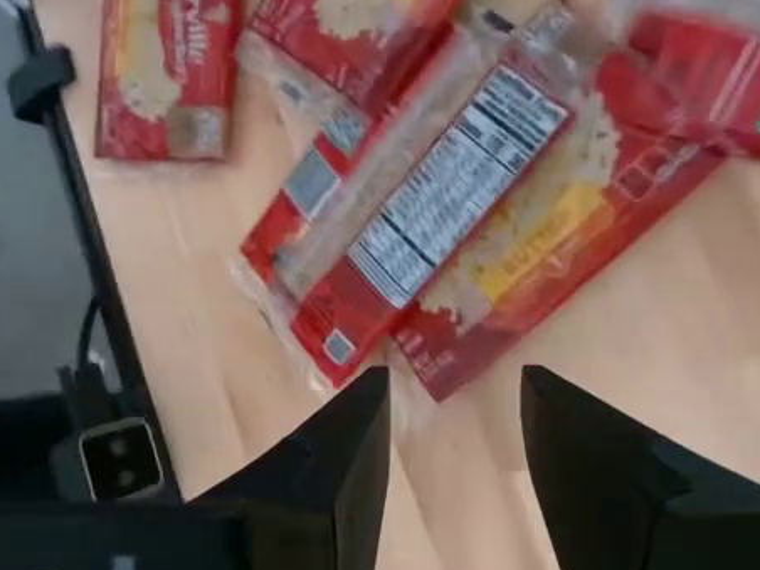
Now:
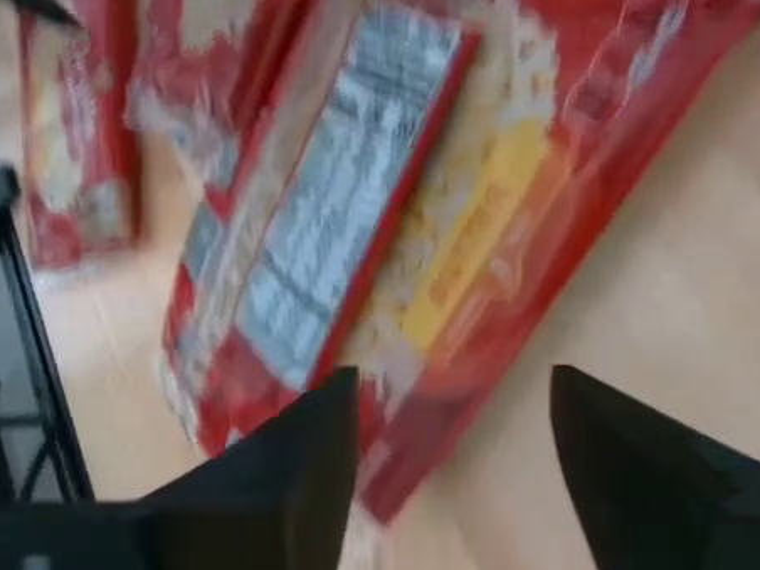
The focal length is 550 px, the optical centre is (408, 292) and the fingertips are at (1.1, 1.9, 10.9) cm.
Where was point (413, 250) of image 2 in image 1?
[495, 236]
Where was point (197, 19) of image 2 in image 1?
[338, 9]
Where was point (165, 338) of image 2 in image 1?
[247, 247]
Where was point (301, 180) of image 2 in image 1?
[426, 171]
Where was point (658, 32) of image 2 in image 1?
[678, 155]
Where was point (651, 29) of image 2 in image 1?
[675, 152]
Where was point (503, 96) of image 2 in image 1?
[580, 159]
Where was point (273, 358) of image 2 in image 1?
[381, 285]
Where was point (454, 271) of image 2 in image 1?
[525, 256]
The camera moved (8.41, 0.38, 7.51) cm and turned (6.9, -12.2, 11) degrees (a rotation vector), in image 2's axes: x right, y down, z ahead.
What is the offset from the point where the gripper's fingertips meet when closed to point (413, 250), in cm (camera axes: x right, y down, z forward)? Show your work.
Match in image 1: (495, 236)
Lens distortion: small
Corrected for the turn = (495, 236) rotated by (-6.9, 12.2, -11) degrees = (613, 273)
Parallax in x = 613 - 413 = 200 px
Pixels from centre = 613 - 408 = 205 px
Depth = (focal length · move right - pixels from centre · move ahead) / parallax = (550 · 8.41 - 205 · 7.51) / 200 = (4625.5 - 1539.55) / 200 = 3085.95 / 200 = 15.4 cm
Right of the camera = (x - centre x) · depth / focal length = (413 - 408) · 15.4 / 550 = 0.1 cm
Down from the camera = (y - centre y) · depth / focal length = (250 - 292) · 15.4 / 550 = -1.2 cm
From the fingertips = (right, down, depth) - fingertips = (0.1, -1.2, 15.4) - (1.1, 1.9, 10.9) = (-1.0, -3.1, 4.5) cm
Between the fingers? no
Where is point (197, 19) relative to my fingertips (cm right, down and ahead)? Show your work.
Match in image 1: (338, 9)
Lens distortion: small
Corrected for the turn = (338, 9) rotated by (-6.9, 12.2, -11) degrees = (412, 97)
Parallax in x = 412 - 197 = 215 px
Pixels from centre = 412 - 408 = 4 px
Depth = (focal length · move right - pixels from centre · move ahead) / parallax = (550 · 8.41 - 4 · 7.51) / 215 = (4625.5 - 30.04) / 215 = 4595.46 / 215 = 21.4 cm
Right of the camera ≈ -8.3 cm
Down from the camera ≈ -10.8 cm
From the fingertips = (right, down, depth) - fingertips = (-8.3, -10.8, 21.4) - (1.1, 1.9, 10.9) = (-9.4, -12.7, 10.5) cm
Between the fingers? no
